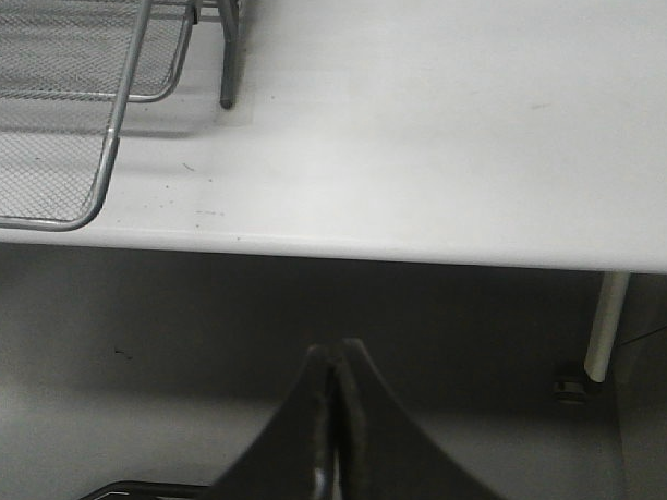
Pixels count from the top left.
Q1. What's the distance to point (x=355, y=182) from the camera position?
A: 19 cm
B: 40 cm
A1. B

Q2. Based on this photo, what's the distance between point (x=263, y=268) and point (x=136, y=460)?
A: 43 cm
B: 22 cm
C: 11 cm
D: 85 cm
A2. A

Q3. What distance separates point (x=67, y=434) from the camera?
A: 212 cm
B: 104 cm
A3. B

